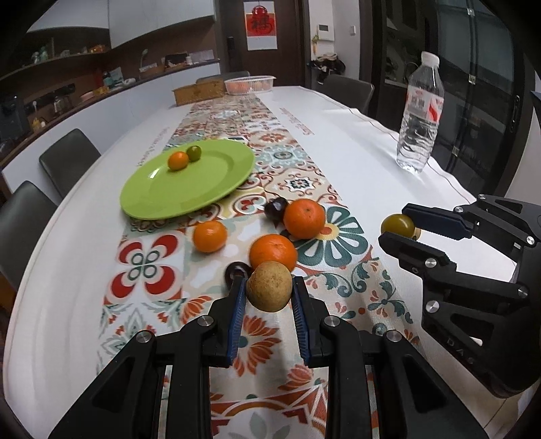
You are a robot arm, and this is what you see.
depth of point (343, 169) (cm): 30.0
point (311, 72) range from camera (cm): 178.3
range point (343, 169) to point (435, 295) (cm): 25.8
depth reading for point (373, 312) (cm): 14.6
